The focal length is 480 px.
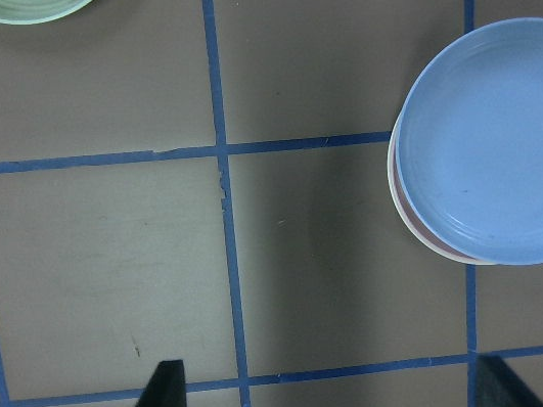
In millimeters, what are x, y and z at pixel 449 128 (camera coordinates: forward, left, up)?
(446, -169, 72)

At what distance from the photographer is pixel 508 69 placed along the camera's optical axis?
1.407 ft

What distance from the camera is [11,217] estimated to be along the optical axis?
1.556 ft

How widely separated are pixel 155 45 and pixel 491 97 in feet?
1.036

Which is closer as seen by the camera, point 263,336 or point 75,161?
point 75,161

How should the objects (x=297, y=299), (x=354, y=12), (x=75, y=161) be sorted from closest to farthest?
(x=354, y=12) → (x=75, y=161) → (x=297, y=299)

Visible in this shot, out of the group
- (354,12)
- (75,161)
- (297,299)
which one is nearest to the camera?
(354,12)

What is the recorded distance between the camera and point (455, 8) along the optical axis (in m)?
0.433

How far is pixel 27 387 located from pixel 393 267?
400 mm

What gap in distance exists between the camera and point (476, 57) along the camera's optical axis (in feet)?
1.386

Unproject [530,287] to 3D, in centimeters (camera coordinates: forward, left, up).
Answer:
(49.3, -27.3, -8.9)

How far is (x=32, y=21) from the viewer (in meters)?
0.421

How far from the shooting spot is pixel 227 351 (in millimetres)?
506

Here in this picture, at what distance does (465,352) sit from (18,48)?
1.755 ft

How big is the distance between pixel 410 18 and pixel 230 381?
407mm

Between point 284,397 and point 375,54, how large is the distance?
14.40 inches

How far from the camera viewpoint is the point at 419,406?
52.1cm

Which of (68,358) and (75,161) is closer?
(75,161)

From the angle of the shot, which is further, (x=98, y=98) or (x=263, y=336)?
(x=263, y=336)

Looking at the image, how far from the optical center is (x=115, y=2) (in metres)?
0.432

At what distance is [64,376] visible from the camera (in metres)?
0.510

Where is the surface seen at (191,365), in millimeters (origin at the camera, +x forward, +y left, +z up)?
(508, 83, -170)

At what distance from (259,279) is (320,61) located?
223mm
